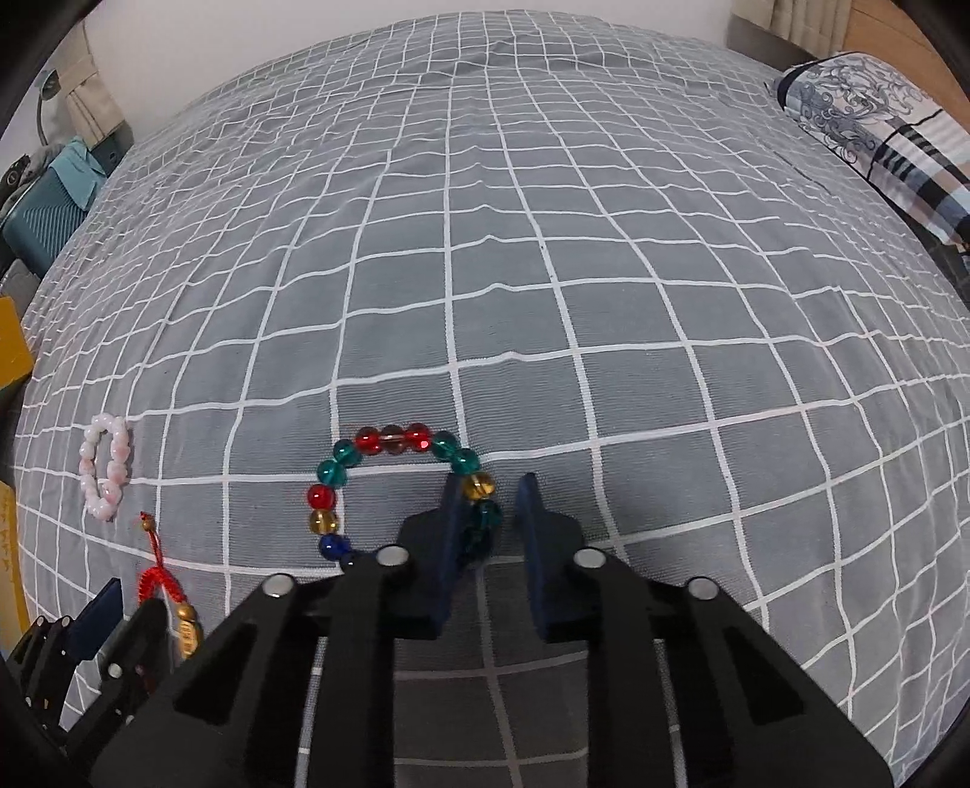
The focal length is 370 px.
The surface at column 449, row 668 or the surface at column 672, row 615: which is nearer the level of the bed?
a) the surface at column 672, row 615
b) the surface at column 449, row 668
b
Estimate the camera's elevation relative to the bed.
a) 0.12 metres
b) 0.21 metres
a
